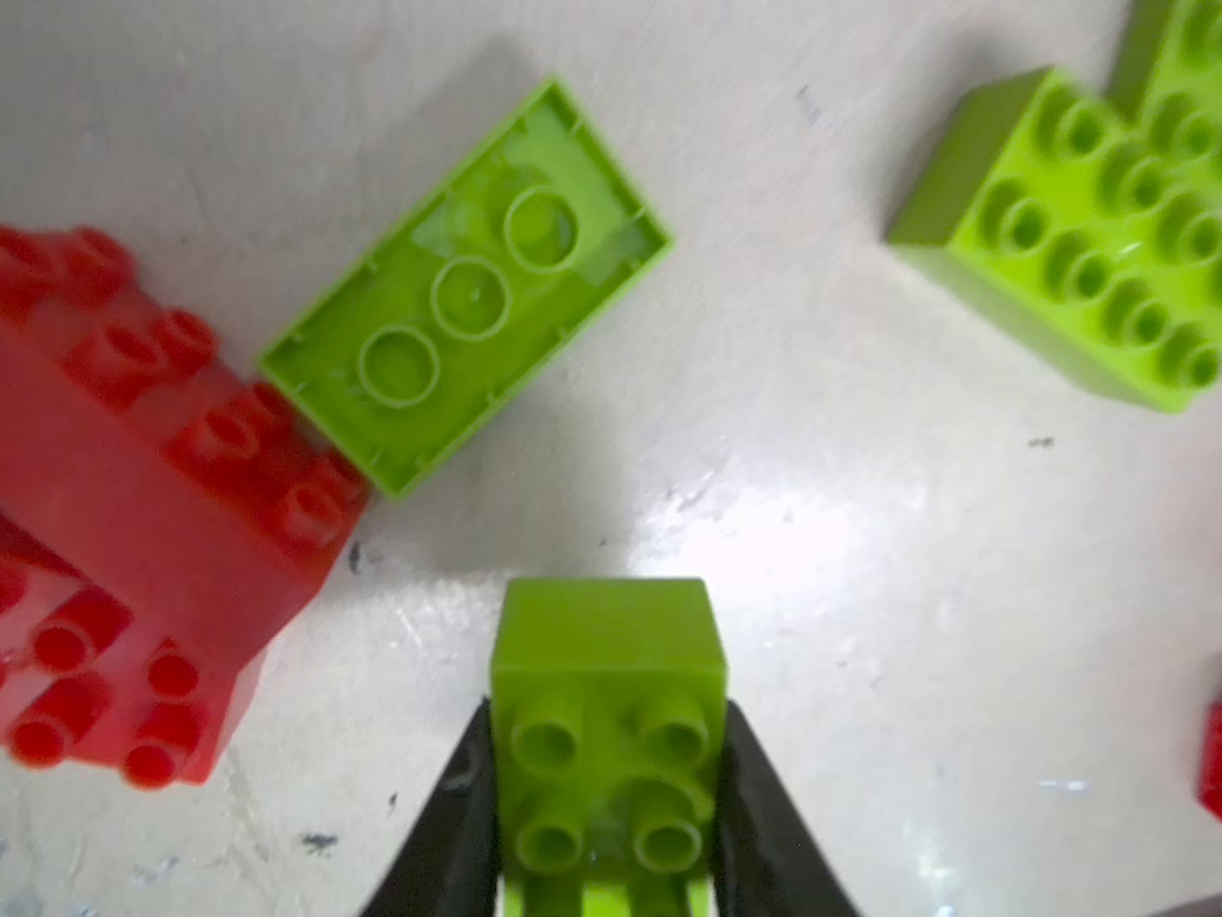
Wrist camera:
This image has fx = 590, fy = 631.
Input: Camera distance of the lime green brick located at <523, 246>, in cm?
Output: Maybe 10.0 cm.
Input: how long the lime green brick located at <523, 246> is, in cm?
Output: It's 6.4 cm long.
